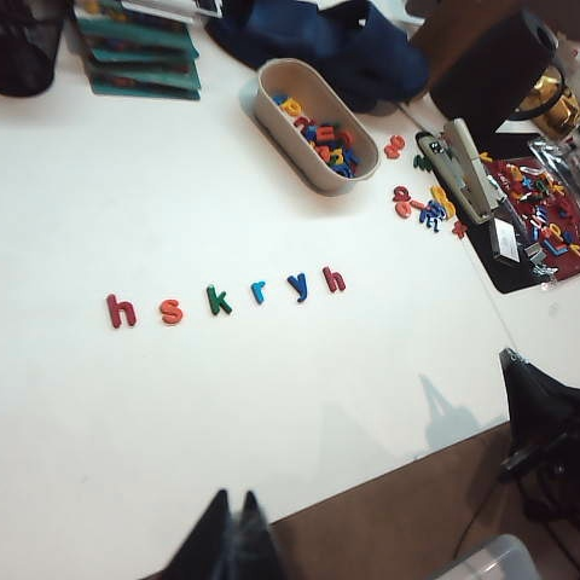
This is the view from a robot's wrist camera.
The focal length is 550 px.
1. Based on this wrist cam shot, is the red letter near (169,307) left of where the TCP is now? Reply YES or NO.
YES
2. How far must I push the gripper forward so the fingertips line up with the red letter near (169,307) (millimeters)? Leave out the unit.
383
